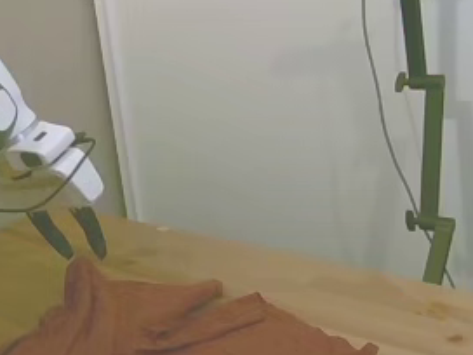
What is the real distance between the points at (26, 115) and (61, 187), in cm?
10.6
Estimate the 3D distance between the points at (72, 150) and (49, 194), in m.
0.078
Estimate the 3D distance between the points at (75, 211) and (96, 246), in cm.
6.5
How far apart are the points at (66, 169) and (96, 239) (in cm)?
13.8
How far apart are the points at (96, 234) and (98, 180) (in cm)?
9.9
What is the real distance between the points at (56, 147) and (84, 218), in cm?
12.2
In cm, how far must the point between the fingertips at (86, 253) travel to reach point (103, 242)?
4.5
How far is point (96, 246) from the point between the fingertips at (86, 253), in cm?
4.8
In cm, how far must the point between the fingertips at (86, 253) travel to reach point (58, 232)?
5.2
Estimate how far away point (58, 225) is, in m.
1.024
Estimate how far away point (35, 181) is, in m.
0.949
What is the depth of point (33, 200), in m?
0.974
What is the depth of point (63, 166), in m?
0.888
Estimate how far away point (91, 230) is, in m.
0.963
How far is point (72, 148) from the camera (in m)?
0.912
